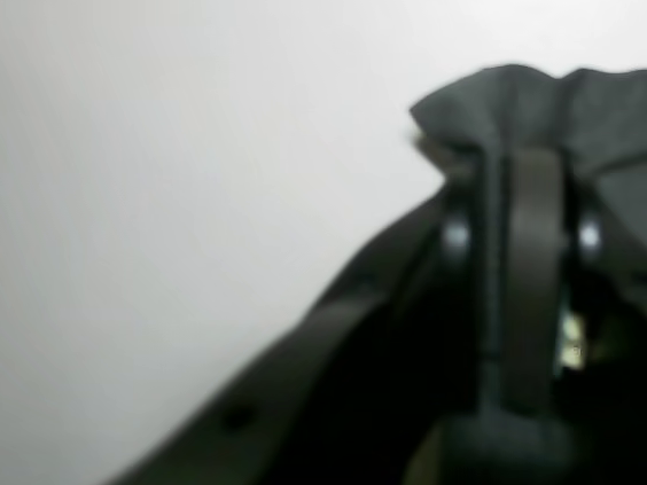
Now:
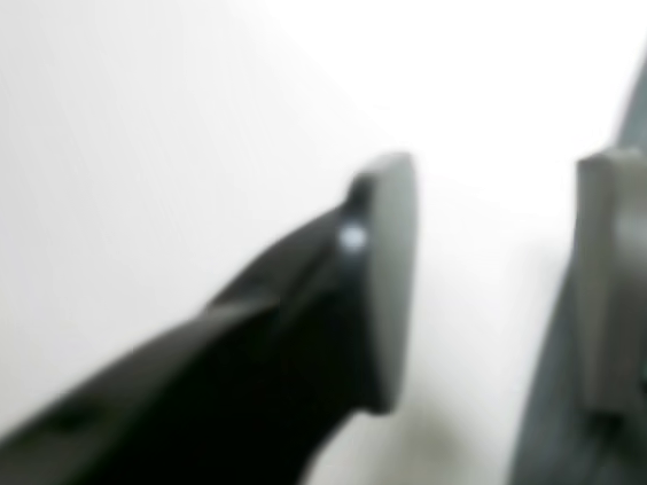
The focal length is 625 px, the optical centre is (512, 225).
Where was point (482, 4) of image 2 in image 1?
[466, 48]
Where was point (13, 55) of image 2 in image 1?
out of view
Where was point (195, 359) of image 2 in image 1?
on the gripper
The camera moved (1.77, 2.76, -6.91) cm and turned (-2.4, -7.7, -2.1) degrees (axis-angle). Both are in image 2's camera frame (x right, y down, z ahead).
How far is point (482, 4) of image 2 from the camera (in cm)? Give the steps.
Match in image 1: (466, 48)
Lens distortion: small
Corrected for the turn = (466, 48) rotated by (2.4, 7.7, 2.1) degrees = (557, 19)
Disparity in x = 557 − 482 = 75 px
Pixels from centre = 557 − 512 = 45 px
Depth = (focal length × move right − pixels from centre × move ahead) / disparity = (625 × 1.77 − 45 × (-6.91)) / 75 = (1106.25 − (-310.95)) / 75 = 1417.2 / 75 = 18.9 cm
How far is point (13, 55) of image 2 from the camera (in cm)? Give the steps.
Match in image 1: out of view, so can't triangulate
Depth by eye ≈ 21.4 cm
